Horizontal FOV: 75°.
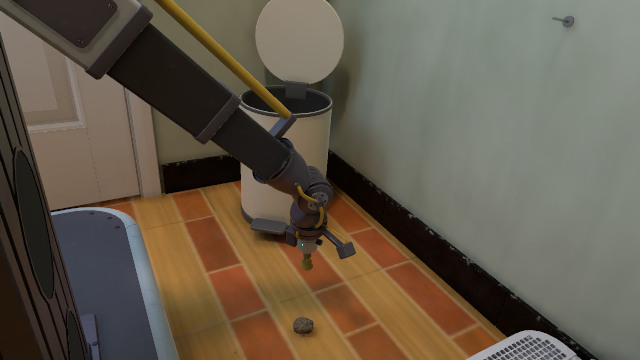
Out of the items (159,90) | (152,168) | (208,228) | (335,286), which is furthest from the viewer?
(152,168)

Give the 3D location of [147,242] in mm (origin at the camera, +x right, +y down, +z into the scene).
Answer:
(-447, 162, 1091)

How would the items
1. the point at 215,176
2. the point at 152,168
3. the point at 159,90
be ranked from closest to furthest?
1. the point at 159,90
2. the point at 152,168
3. the point at 215,176

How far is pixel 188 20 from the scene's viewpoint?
0.514m

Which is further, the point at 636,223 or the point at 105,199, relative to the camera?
the point at 105,199

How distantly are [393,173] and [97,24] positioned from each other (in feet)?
2.802

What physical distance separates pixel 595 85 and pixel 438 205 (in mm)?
443

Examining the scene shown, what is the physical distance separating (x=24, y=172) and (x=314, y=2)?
37.20 inches

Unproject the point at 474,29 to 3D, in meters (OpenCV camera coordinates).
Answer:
(0.309, -0.301, 0.842)

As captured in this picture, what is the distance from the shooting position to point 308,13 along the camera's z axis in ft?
3.678

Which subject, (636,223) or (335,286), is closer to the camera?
(636,223)

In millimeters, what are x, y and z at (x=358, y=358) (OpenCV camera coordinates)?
(75, 348, 822)

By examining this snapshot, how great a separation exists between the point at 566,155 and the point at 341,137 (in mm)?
740

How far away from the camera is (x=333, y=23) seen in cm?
112.1

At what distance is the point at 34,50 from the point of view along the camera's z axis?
99.3cm

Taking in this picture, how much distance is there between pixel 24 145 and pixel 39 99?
2.837 feet

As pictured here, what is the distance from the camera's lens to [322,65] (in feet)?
3.862

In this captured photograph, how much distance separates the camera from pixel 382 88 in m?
1.134

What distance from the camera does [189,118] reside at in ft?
1.762

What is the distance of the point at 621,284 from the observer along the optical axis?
2.233 ft

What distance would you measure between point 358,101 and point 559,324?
0.756m

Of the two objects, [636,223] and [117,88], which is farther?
[117,88]

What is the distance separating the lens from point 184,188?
4.346ft
